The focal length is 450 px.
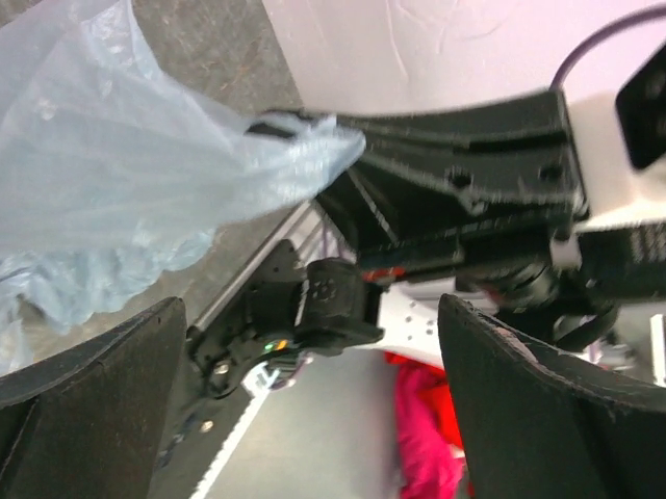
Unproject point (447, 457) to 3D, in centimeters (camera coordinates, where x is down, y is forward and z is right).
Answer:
(35.4, 76.7, 19.4)

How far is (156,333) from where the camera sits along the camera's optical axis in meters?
0.120

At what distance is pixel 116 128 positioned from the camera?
154mm

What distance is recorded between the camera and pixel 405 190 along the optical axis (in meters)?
0.184

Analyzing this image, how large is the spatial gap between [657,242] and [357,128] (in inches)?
6.35

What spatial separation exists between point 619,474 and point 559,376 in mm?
22

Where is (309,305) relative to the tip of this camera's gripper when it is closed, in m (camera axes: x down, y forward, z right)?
(0.031, 0.257, -0.014)

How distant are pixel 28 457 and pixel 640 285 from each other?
25.9 cm

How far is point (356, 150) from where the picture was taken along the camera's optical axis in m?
0.166

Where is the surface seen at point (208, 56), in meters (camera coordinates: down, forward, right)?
(-0.204, 0.470, -0.132)

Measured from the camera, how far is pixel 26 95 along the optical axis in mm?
155

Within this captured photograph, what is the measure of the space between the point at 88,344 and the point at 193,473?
1.179ft

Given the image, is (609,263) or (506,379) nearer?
(506,379)

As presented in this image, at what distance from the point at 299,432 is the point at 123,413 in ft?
1.607

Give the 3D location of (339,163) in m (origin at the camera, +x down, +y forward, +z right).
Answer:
(-0.031, 0.165, 0.002)

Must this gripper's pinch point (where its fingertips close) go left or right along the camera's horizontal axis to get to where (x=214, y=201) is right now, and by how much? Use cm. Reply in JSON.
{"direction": "left", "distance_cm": 3.4}

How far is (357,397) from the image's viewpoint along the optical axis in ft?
2.243

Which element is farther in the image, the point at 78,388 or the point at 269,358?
the point at 269,358

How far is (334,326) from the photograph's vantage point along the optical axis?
39.3 centimetres

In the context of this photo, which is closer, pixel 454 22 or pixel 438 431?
pixel 454 22

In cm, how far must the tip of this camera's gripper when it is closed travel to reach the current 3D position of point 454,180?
7.6

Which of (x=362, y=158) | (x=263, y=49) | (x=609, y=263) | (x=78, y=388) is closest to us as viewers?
(x=78, y=388)

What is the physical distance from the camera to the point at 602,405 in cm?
6.6

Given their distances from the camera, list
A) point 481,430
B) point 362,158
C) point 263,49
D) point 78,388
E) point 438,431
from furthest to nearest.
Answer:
point 438,431 → point 263,49 → point 362,158 → point 481,430 → point 78,388

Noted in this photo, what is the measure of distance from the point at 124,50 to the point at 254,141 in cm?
5.6

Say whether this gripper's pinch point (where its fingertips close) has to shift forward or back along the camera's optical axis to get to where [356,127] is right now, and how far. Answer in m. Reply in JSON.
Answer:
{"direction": "forward", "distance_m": 0.024}

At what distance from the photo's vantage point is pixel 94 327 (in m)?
0.338
